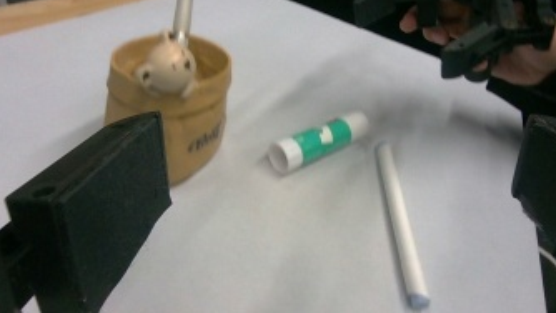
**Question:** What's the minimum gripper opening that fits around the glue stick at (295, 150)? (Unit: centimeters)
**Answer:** 2.3 cm

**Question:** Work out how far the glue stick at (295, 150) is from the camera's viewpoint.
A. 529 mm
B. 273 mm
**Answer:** B

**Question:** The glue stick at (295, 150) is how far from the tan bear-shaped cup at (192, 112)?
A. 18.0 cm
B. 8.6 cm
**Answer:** B

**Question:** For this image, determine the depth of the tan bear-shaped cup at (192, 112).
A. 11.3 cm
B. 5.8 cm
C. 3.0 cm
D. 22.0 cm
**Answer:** D

